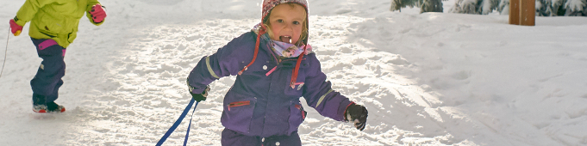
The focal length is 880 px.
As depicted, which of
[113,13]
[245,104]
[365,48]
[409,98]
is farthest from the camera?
[113,13]

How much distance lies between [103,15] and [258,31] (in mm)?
3007

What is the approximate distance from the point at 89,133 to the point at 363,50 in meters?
3.56

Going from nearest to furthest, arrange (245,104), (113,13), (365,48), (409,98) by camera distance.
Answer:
(245,104) → (409,98) → (365,48) → (113,13)

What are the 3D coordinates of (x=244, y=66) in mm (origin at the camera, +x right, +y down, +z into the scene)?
(-203, -27, 3712)

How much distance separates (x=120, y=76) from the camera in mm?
8431

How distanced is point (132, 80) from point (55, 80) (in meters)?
1.55

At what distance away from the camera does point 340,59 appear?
844 cm

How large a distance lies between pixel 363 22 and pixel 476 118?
4.59 meters

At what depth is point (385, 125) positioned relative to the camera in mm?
6200

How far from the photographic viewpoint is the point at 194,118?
6507mm

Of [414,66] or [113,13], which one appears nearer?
[414,66]

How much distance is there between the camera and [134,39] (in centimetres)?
1093

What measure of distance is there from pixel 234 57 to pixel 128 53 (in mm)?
6251

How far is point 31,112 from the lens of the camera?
692cm

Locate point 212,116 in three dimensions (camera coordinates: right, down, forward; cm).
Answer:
(-60, 32, 662)

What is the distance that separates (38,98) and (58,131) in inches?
28.5

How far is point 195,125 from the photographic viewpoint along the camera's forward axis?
20.8ft

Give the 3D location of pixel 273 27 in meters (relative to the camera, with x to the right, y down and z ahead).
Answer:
(-0.08, -0.19, 3.74)

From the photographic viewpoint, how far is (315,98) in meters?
3.83

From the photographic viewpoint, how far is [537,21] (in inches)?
425

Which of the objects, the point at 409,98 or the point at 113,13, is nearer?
the point at 409,98
